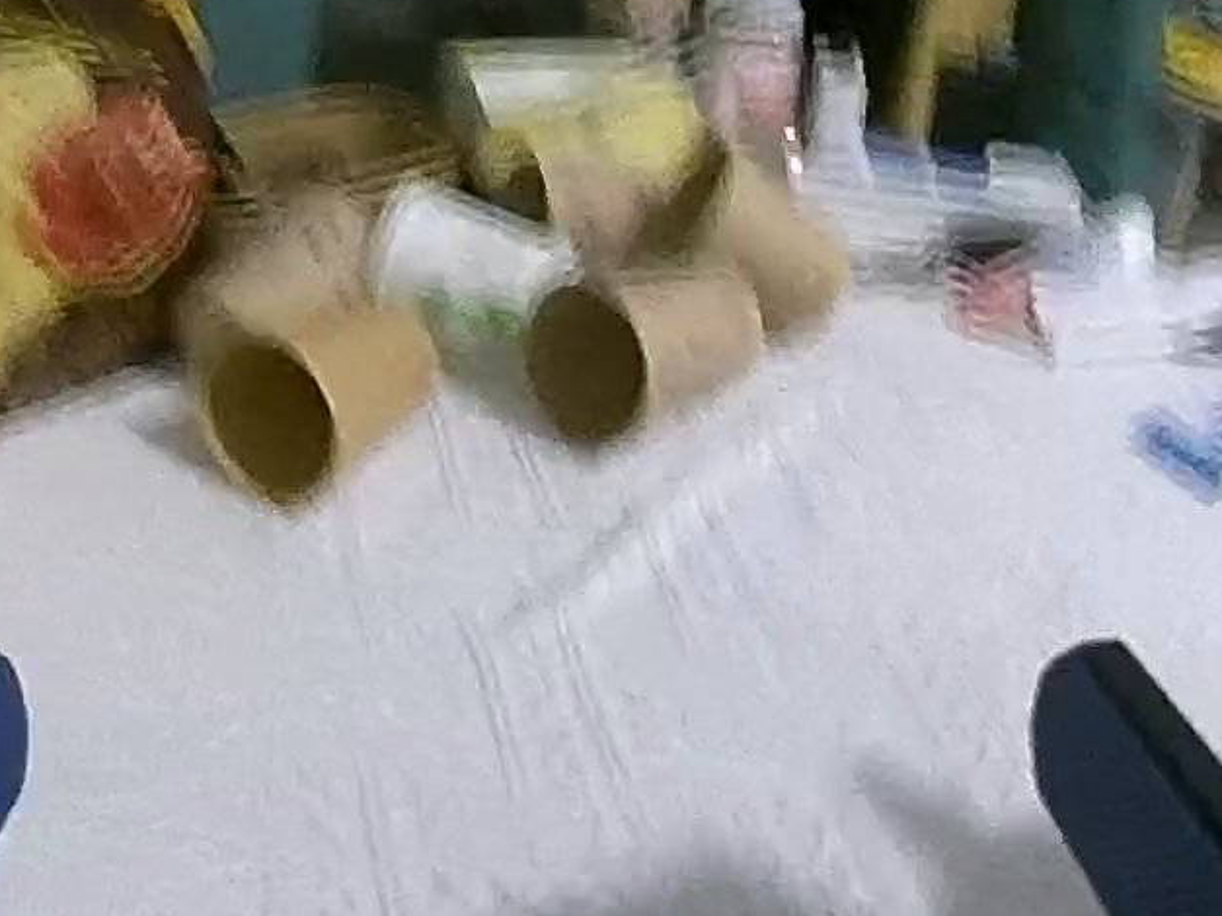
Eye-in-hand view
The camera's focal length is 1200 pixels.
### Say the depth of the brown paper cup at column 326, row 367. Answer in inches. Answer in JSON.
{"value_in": 16.6}

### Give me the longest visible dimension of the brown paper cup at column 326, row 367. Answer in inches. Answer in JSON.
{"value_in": 3.8}

